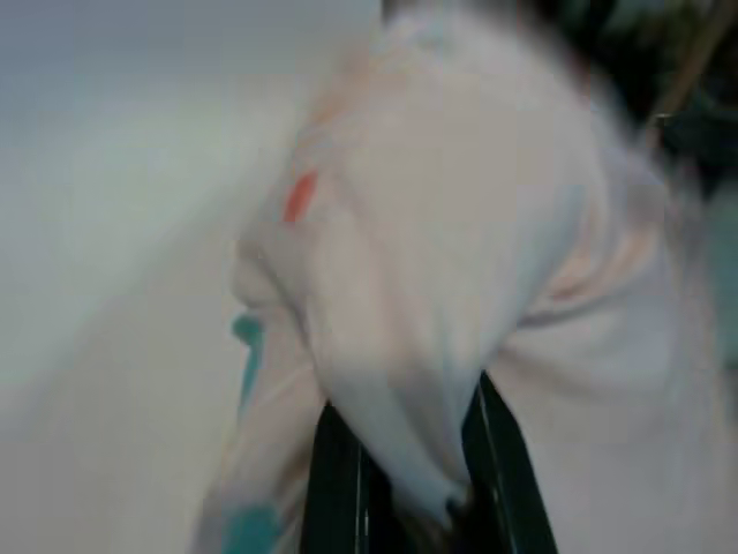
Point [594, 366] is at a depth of 4.7 inches.
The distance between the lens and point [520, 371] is 4.4 inches.
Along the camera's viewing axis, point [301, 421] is 3.0 inches out.
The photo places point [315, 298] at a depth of 3.1 inches.
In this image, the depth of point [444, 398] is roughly 2.7 inches.
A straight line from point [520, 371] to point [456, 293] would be 1.8 inches long.
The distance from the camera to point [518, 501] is 2.5 inches.
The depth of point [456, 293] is 3.0 inches.
